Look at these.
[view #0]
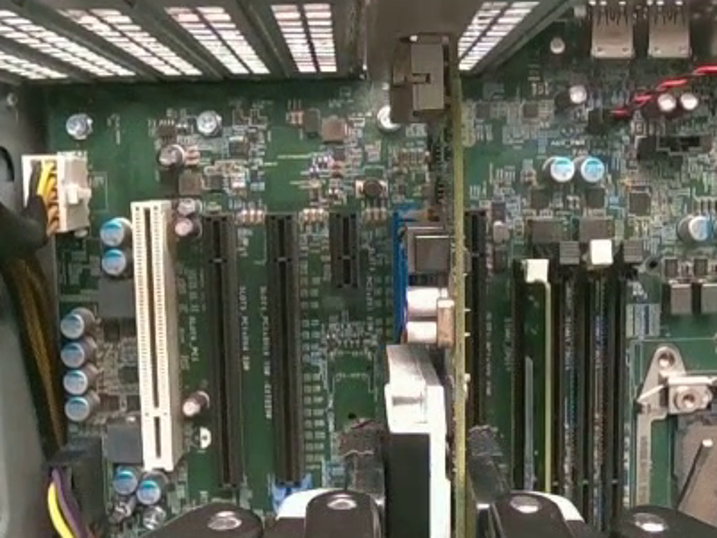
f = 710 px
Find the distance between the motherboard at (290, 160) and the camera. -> The depth is 230 mm.
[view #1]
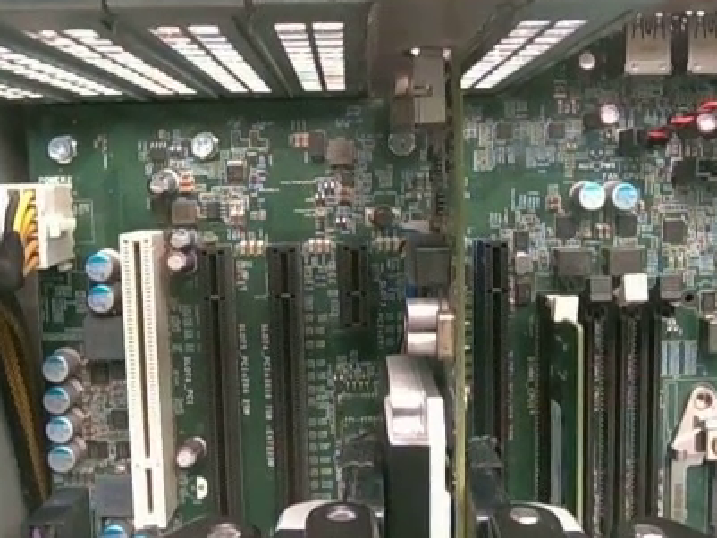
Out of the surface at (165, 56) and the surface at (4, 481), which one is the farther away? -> My answer is the surface at (4, 481).
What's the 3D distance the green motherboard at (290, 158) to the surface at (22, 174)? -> ~83 mm
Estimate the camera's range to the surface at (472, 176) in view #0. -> Roughly 231 mm.
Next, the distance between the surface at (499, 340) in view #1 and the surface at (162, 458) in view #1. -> It's about 105 mm.
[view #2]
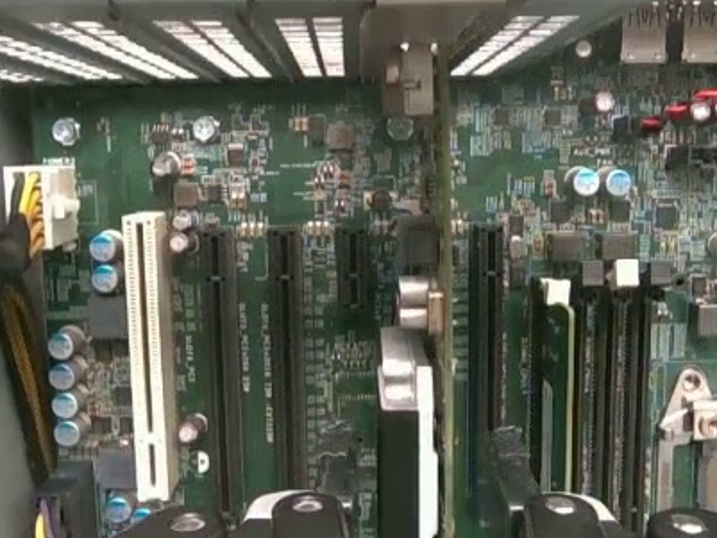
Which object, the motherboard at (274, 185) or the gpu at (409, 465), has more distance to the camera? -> The motherboard, by depth.
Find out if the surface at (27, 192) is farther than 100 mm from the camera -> Yes
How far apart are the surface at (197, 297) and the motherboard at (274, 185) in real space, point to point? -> It comes to 42 mm.
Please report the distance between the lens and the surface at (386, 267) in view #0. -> It's about 233 mm away.
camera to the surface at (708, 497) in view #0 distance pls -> About 242 mm.
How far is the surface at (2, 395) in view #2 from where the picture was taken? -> Roughly 209 mm.
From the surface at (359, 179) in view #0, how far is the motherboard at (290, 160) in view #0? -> roughly 24 mm
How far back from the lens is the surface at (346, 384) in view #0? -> It's about 238 mm away.
